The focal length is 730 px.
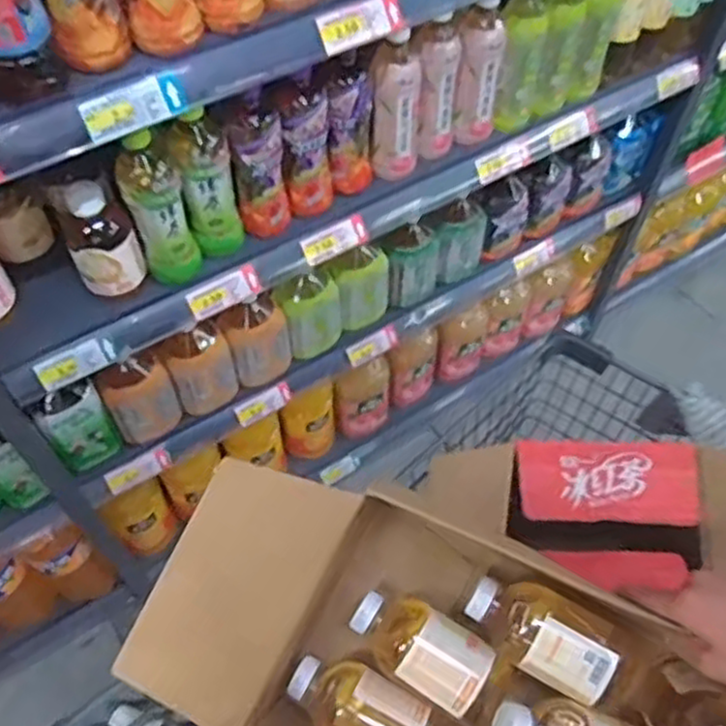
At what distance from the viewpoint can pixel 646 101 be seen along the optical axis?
1199 millimetres

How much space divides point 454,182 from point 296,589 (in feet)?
2.197

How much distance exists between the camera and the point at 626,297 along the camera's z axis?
1.750 metres

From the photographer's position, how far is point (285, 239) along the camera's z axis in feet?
3.150

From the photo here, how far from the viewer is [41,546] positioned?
1.145 m

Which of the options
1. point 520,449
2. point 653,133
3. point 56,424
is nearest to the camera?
point 520,449

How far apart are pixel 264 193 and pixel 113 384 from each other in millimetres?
346

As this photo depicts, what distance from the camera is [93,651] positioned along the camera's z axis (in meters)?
1.530

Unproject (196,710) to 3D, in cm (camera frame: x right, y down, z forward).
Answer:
(-13.2, 27.7, 58.6)

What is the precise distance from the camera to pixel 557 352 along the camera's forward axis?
1.011m

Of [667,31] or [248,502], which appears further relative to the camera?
[667,31]

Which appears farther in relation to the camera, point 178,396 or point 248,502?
point 178,396

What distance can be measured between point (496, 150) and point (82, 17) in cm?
60.8

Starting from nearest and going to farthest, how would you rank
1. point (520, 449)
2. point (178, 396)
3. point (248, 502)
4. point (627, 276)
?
point (248, 502) → point (520, 449) → point (178, 396) → point (627, 276)

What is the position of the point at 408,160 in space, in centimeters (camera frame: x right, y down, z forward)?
(6.2, -27.4, 99.1)

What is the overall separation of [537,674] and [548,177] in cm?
84.7

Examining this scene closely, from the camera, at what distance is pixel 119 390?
1030 mm

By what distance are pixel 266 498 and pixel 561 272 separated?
1.102 metres

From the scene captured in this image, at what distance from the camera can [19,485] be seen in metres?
1.021

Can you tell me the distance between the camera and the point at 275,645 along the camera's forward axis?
613 mm

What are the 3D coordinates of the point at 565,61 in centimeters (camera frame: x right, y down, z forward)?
(28.5, -42.4, 103.3)

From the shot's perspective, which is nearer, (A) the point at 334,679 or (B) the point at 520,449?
(A) the point at 334,679

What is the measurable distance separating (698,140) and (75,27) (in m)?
1.241
